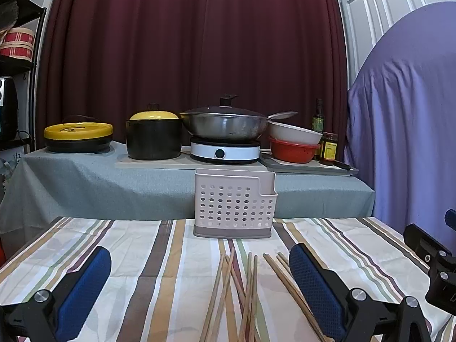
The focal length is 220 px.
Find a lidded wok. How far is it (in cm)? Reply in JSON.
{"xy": [226, 124], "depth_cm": 65.8}
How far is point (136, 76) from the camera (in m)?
1.047
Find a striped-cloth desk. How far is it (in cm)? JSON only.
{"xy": [132, 268], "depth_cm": 36.9}
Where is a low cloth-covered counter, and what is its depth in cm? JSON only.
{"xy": [125, 178], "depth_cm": 65.1}
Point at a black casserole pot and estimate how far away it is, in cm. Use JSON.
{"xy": [154, 139], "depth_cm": 74.1}
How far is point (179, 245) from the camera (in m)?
0.462
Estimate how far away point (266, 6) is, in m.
0.884
